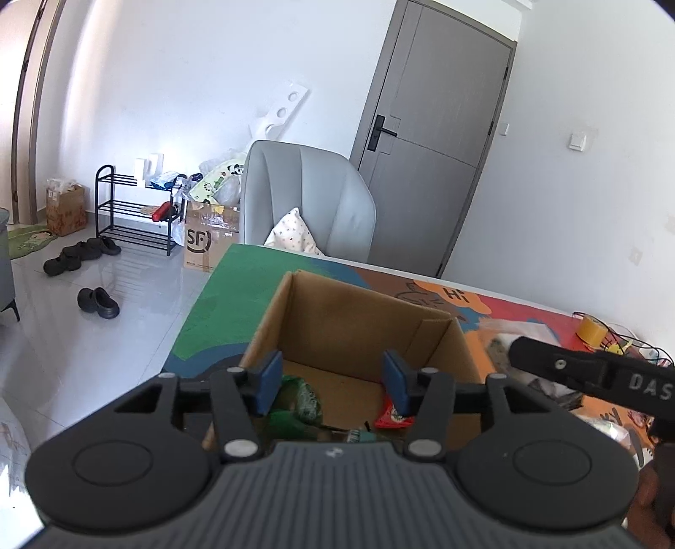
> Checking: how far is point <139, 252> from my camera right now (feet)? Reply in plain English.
In camera coordinates, point <139, 252> has a depth of 5.8 ft.
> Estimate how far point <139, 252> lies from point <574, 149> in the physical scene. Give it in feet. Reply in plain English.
A straight line from point <574, 149> to point <139, 252> would be 8.2 ft long.
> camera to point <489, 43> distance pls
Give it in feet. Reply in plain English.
The distance between the camera and point <489, 43> comes out to 4.7 ft.
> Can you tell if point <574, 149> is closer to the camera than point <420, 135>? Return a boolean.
True
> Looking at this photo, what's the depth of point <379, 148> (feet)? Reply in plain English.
Point <379, 148> appears at a camera distance of 5.9 ft.
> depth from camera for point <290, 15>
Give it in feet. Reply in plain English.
From the lens, point <290, 15> is about 4.5 ft away.
